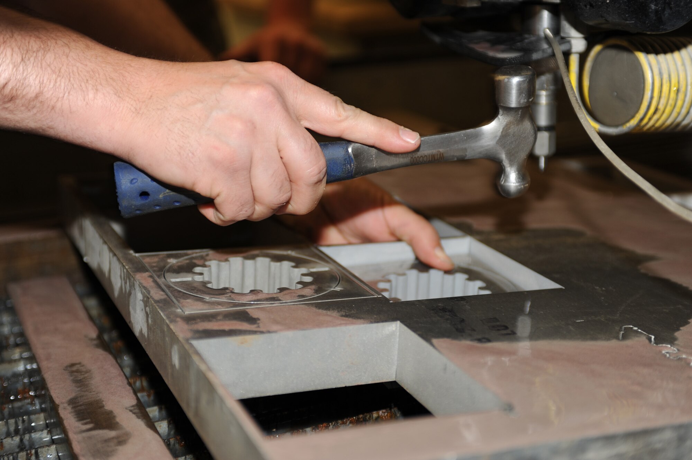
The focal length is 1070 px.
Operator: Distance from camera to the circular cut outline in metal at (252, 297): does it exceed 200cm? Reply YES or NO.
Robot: NO
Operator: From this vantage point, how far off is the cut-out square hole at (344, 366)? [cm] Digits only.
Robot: 65.1
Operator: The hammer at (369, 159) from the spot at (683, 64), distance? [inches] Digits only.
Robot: 8.5
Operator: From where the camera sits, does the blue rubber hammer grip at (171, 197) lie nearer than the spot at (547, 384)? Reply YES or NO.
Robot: NO
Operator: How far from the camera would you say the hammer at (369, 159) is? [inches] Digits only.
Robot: 28.0
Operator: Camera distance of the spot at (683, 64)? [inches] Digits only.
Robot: 28.0
